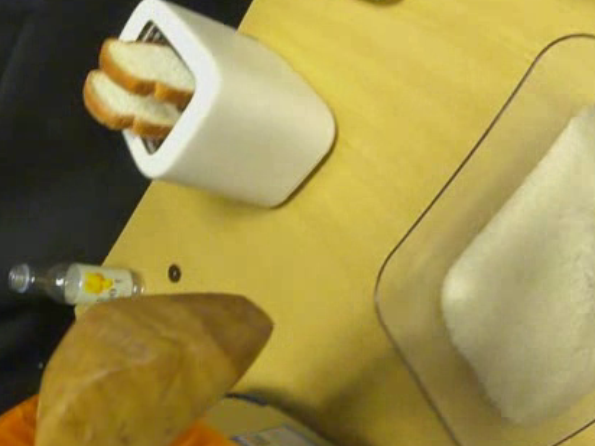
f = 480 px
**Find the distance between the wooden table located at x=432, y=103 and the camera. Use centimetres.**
Somewhere near 39.8 cm.

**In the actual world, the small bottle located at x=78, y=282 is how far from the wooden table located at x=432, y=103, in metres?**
They're about 0.486 m apart.

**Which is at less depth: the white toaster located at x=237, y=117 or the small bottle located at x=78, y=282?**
The nearer one is the white toaster.

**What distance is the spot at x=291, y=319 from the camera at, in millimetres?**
Roughly 471 mm.

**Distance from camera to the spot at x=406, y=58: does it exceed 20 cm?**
Yes.

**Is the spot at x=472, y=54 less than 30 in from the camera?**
Yes.

